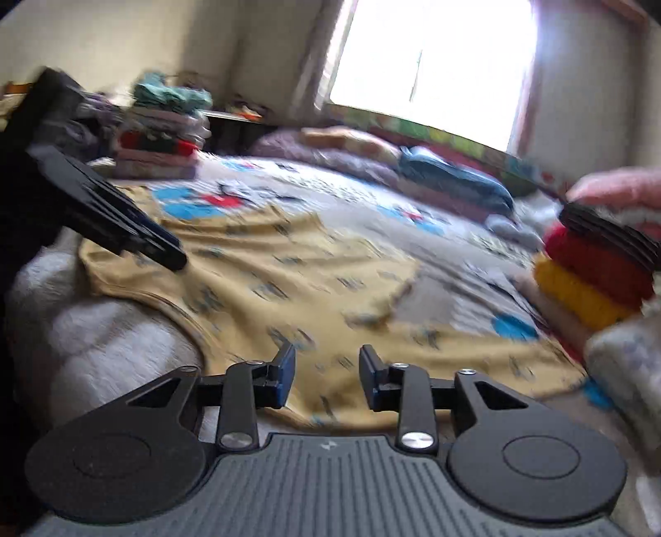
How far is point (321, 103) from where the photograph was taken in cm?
183.3

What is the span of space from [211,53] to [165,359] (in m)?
2.574

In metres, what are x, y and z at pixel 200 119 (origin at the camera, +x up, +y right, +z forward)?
(0.387, -0.311, 0.631)

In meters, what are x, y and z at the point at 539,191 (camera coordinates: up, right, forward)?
(0.499, 1.213, 1.405)

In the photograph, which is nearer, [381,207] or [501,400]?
[501,400]

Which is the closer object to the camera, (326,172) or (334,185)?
(334,185)

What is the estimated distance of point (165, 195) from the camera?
1.513ft

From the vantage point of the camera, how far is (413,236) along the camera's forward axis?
573mm

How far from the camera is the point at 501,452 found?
4.8 centimetres

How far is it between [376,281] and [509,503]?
0.307 metres

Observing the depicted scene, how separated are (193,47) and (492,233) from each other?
2309mm

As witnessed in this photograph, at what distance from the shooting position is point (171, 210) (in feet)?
1.292

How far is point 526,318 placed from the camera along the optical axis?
0.349 meters

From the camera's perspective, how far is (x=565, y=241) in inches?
14.23

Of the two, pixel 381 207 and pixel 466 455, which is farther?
pixel 381 207

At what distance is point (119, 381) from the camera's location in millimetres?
141

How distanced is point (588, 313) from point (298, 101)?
203.0 cm
